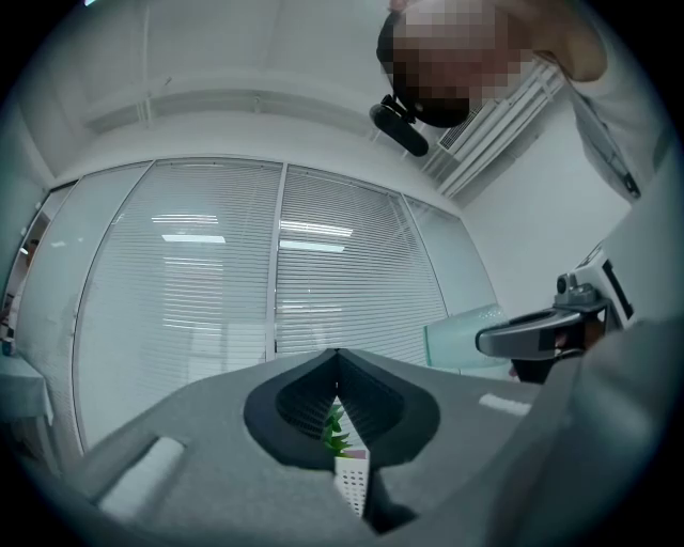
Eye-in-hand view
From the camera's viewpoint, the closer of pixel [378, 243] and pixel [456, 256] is pixel [378, 243].
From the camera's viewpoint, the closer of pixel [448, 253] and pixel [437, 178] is pixel [448, 253].
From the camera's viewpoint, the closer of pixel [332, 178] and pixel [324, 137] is pixel [332, 178].
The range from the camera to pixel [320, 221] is 0.94 meters.
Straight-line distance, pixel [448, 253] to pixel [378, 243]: 0.81 meters.
